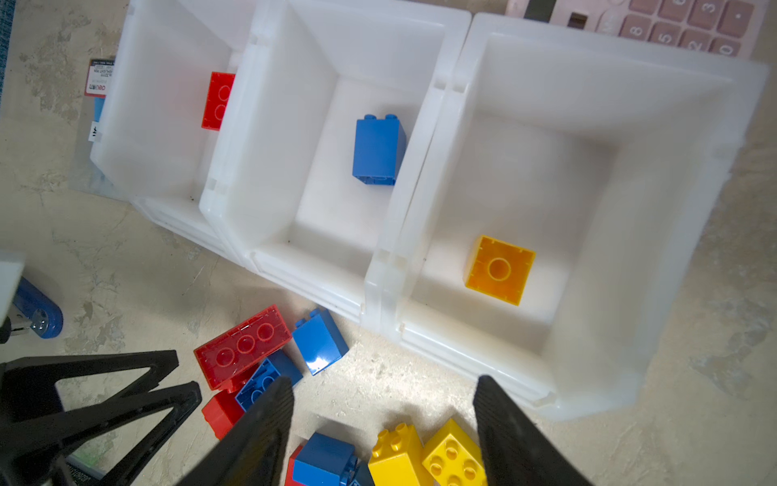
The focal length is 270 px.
width of the blue brick at (319, 339)? Report lengths in centimeters.
3.6
Which one is farther, camera-wise: the yellow brick at (395, 461) or the yellow square lego at (500, 262)?
yellow brick
Camera-to-pink calculator range? Report lengths in centimeters.
16.4
distance from camera to the blue brick at (319, 339)? Report lengths in centimeters.
22.5
